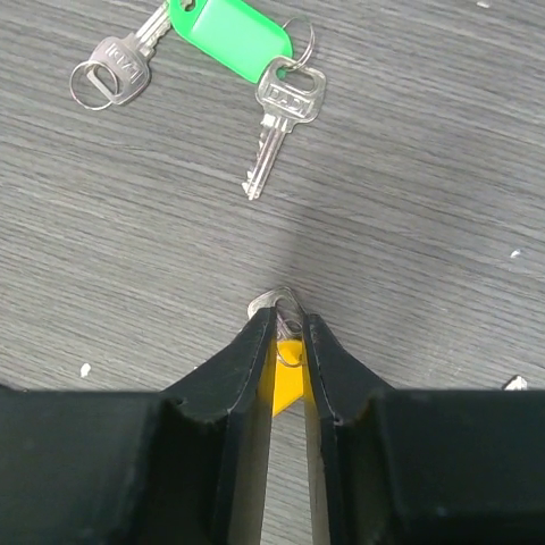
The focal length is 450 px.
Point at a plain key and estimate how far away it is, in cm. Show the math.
Location: (288, 105)
Opposite edges: (248, 197), (301, 66)
Apparent size = sqrt((301 - 248)^2 + (197 - 66)^2) = 141 px
Real size ≈ 5.2 cm
Distance from the camera = focal length * real size / apparent size = 450 * 5.2 / 141 = 16.6 cm
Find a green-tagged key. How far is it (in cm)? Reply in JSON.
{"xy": [226, 28], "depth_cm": 16.2}
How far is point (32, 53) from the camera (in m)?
0.174
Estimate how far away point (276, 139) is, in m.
0.166
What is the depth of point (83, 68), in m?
0.173
